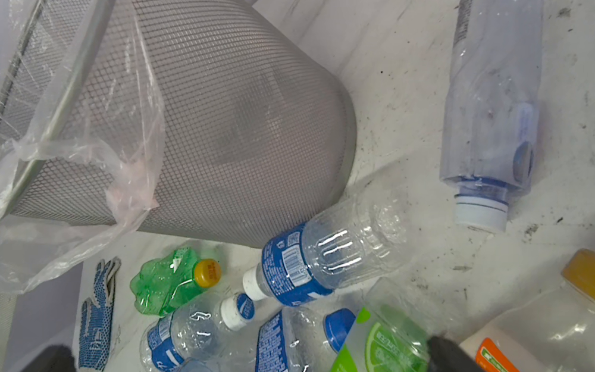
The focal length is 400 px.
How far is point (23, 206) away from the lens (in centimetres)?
22.1

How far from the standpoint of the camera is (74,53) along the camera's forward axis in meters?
0.196

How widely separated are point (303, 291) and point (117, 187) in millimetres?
183

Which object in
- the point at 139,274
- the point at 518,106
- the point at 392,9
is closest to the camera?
the point at 518,106

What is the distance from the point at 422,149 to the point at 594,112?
0.119 meters

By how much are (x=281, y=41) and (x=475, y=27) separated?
0.154 meters

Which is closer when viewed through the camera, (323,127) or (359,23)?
(323,127)

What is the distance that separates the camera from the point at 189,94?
0.848ft

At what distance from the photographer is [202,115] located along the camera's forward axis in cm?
27.2

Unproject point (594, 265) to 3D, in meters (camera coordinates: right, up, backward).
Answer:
(0.157, -0.038, -0.246)

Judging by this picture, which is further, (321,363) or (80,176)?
(321,363)

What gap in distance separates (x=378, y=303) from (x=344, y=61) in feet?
0.828

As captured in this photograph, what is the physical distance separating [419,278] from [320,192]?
0.109 metres

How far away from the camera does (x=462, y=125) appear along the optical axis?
0.302m

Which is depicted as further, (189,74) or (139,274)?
(139,274)

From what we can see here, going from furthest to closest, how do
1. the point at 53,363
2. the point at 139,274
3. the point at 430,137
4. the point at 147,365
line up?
the point at 139,274, the point at 147,365, the point at 430,137, the point at 53,363

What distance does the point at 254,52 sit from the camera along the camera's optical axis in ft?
1.010

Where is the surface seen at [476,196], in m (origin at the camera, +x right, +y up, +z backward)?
(0.119, -0.004, -0.293)

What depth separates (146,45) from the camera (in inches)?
8.85

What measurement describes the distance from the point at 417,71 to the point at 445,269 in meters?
0.170

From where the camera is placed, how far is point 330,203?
0.412 metres

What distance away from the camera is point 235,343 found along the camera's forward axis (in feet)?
1.446

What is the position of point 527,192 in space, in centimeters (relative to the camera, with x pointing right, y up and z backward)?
(15.3, -0.1, -29.8)
